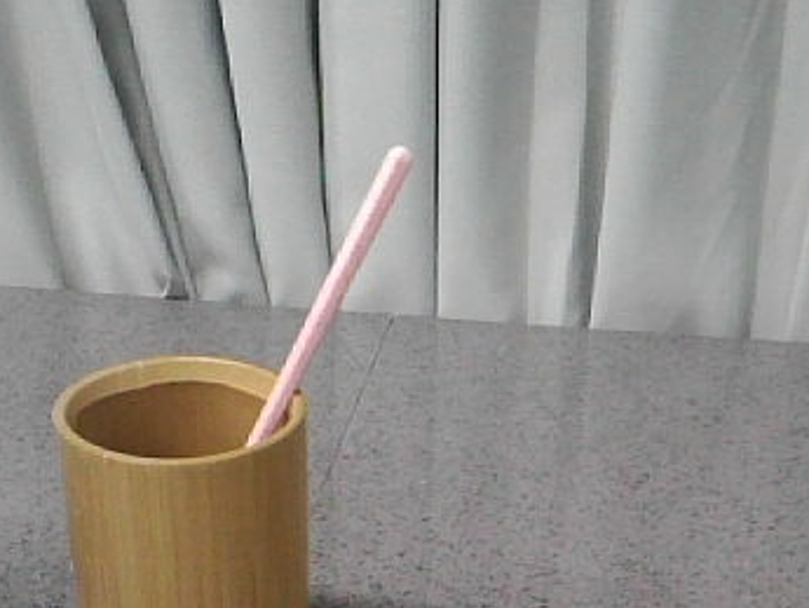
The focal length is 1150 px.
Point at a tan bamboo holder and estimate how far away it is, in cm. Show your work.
Position in the image: (186, 517)
Edge pixels: (76, 568), (308, 565)
Size in pixels = √((308 − 76)² + (568 − 565)²) = 232 px
Physical size ≈ 7.8 cm
Depth = focal length × physical size / size in pixels = 1150 × 7.8 / 232 = 38.7 cm
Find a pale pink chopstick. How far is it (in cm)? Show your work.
Position in the image: (374, 210)
Edge pixels: (259, 440), (404, 148)
Size in pixels = √((404 − 259)² + (440 − 148)²) = 326 px
Physical size ≈ 10.9 cm
Depth = focal length × physical size / size in pixels = 1150 × 10.9 / 326 = 38.5 cm
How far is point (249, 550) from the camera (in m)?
0.383
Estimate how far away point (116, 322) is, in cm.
78.2
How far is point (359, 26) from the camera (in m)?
0.727
